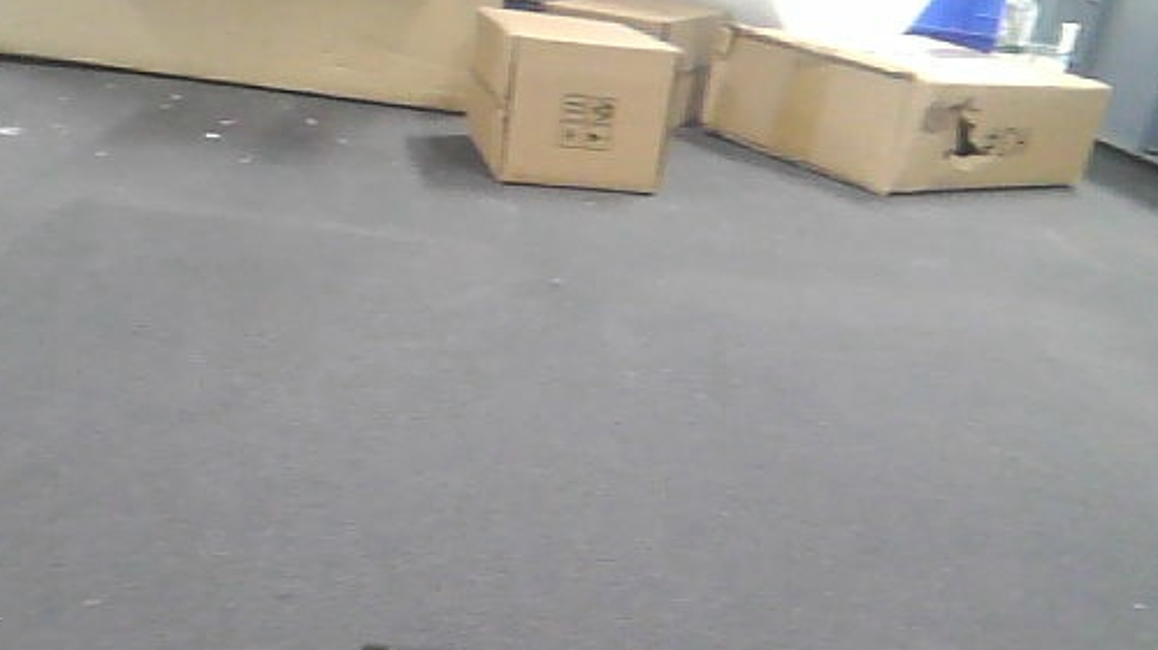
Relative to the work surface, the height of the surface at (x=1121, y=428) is 0.000 m.
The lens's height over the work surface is 0.203 m.
